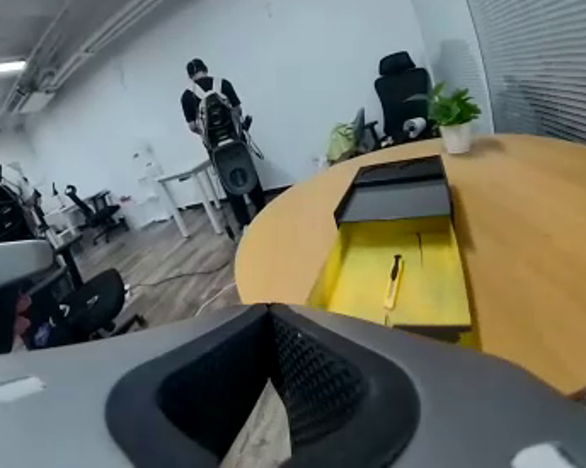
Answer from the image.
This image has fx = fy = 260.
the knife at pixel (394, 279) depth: 0.379 m.
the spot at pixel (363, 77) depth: 2.182 m.
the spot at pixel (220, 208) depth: 3.311 m.
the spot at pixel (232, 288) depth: 1.742 m.
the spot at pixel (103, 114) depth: 3.242 m.
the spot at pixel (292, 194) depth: 0.862 m.
